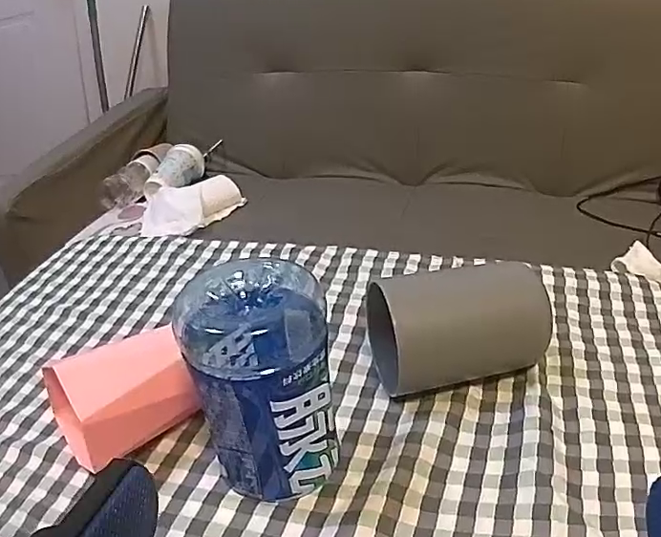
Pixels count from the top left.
Input: Find the depth of the spot at pixel 629,245.
a) 1838mm
b) 908mm
c) 3717mm
d) 449mm
Output: b
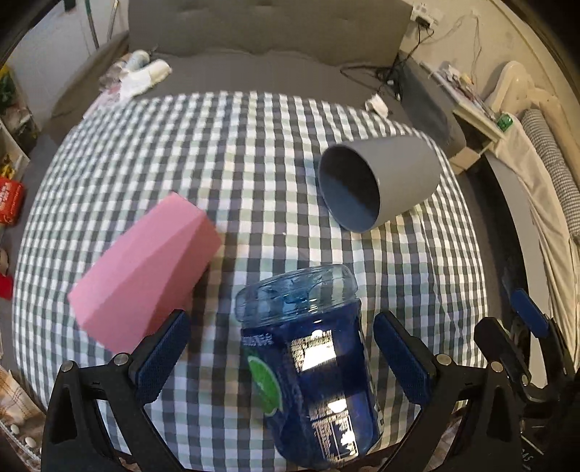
Input: Find the depth of the spot at pixel 245,328.
a) 104mm
b) 29mm
c) 55mm
d) 196mm
Output: a
